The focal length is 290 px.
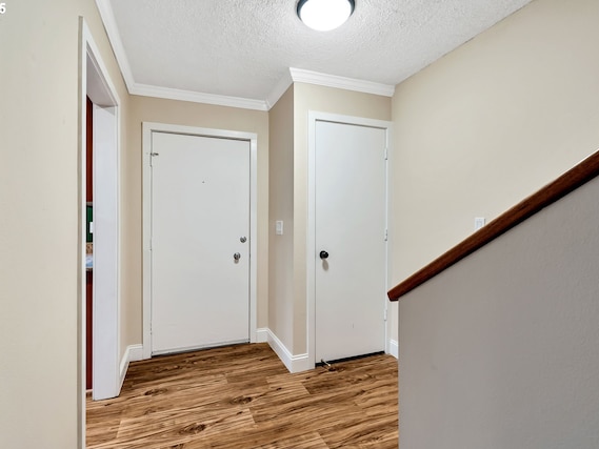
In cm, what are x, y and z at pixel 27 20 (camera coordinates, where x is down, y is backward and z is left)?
(-59, -81, 78)

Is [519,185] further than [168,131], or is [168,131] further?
[168,131]

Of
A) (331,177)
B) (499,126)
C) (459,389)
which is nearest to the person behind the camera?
(459,389)

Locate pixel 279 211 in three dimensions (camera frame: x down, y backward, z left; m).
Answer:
(-0.12, -2.64, 0.19)

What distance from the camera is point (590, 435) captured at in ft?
1.75

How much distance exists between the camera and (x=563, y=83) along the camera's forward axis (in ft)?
4.83

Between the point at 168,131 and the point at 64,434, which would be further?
the point at 168,131

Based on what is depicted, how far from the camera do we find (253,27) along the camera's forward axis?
5.79ft

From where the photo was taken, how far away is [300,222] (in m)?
2.34

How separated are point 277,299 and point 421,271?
199cm

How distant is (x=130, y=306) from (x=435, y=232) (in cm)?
261

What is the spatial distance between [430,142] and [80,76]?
86.7 inches

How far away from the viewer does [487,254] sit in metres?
0.71

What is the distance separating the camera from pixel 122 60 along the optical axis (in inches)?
79.7

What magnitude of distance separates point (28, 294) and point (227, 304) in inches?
80.9

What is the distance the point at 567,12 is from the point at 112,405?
11.4 feet

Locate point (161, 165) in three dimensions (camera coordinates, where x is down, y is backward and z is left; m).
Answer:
(-0.53, -2.58, 1.25)

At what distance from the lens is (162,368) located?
238 cm

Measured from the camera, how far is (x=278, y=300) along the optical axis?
2.68 metres

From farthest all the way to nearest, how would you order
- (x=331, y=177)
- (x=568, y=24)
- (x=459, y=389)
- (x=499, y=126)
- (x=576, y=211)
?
(x=331, y=177) → (x=499, y=126) → (x=568, y=24) → (x=459, y=389) → (x=576, y=211)

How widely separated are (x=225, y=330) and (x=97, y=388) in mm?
1081

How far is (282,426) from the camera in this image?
1.71m

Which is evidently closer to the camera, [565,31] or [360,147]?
[565,31]
